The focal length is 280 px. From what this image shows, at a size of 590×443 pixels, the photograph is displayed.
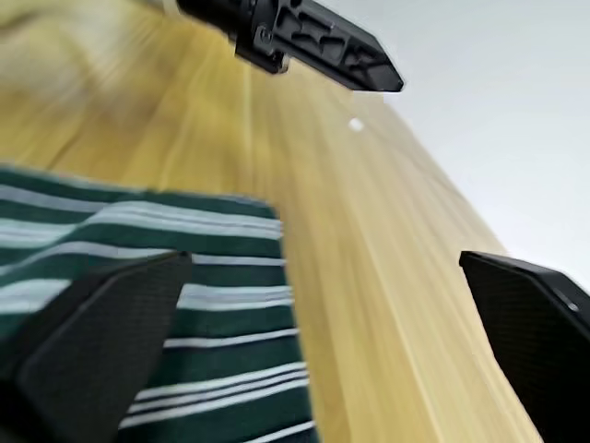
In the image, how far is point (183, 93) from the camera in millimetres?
286

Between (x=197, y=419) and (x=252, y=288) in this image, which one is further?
(x=252, y=288)

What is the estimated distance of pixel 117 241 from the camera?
0.145m

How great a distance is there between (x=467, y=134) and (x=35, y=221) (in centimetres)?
87.8

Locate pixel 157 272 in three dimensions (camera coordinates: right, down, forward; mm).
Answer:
(-39, 10, 75)

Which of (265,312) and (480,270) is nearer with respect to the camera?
(480,270)

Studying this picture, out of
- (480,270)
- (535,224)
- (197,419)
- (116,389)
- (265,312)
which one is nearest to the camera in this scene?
(116,389)

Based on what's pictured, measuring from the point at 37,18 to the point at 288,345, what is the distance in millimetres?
326

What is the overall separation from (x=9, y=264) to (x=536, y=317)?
18.2 centimetres

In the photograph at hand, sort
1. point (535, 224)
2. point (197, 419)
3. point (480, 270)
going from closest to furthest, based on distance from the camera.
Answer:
1. point (480, 270)
2. point (197, 419)
3. point (535, 224)

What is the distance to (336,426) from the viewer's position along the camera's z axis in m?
0.158

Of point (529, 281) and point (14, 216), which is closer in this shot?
point (529, 281)

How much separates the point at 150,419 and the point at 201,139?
220 mm

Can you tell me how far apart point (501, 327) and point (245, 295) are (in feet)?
0.435

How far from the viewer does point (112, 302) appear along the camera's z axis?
5.8cm

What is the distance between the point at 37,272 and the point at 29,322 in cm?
9.4

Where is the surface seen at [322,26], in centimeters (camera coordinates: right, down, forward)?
(1.1, -12.4, 16.5)

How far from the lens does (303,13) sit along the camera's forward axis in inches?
6.49

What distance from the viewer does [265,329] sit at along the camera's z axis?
168 millimetres

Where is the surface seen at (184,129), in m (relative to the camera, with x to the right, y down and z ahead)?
(-0.105, -0.096, 0.251)

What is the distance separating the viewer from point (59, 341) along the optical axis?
4.5cm

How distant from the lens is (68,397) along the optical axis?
0.153 feet

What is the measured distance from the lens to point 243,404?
13.5 cm
